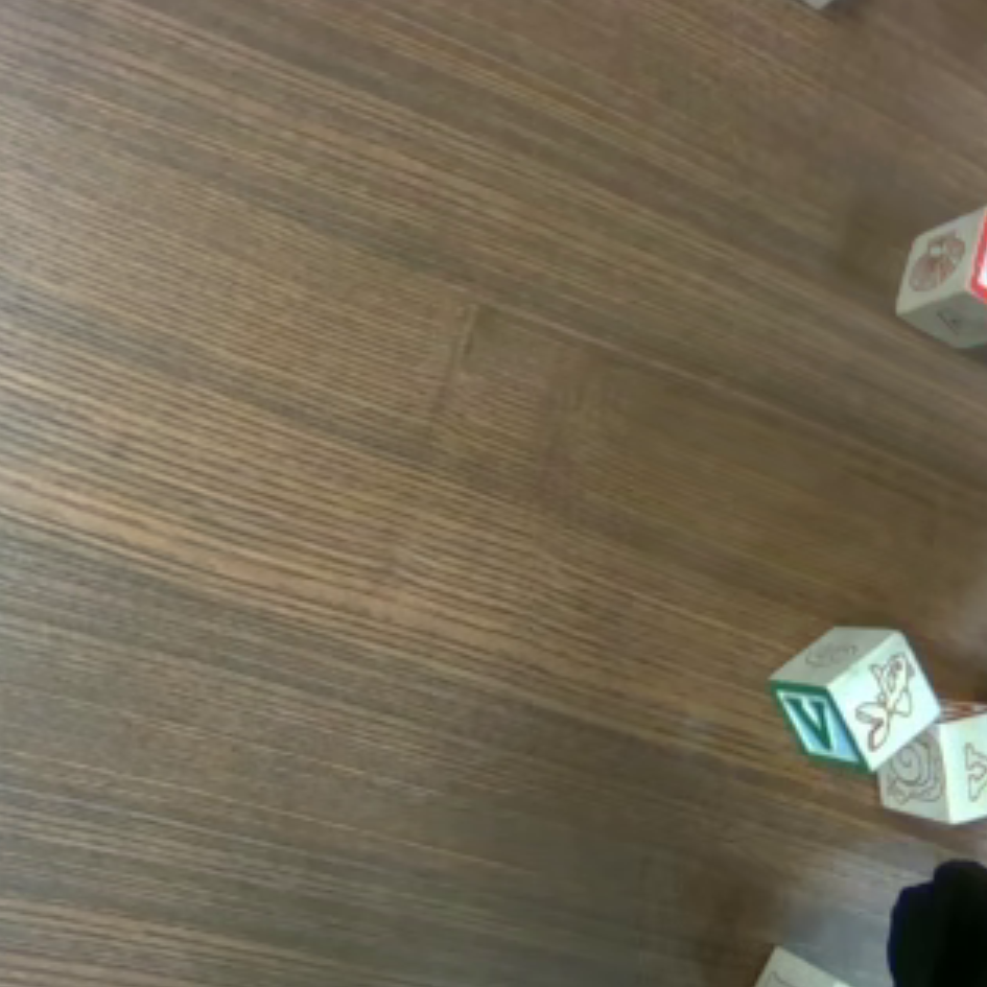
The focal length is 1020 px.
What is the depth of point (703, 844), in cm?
30.1
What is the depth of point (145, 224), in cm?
25.9
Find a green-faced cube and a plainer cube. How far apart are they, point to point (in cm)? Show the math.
Green-faced cube: pixel (856, 697), depth ~ 28.4 cm
Plainer cube: pixel (957, 762), depth ~ 29.3 cm
Difference in the image plane ~ 3.9 cm
Depth difference = 29.3 - 28.4 = 0.9 cm
Distance = sqrt(difference in the image plane**2 + depth difference**2) = sqrt(3.9**2 + 0.9**2) = 4.0 cm
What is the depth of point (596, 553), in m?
0.29
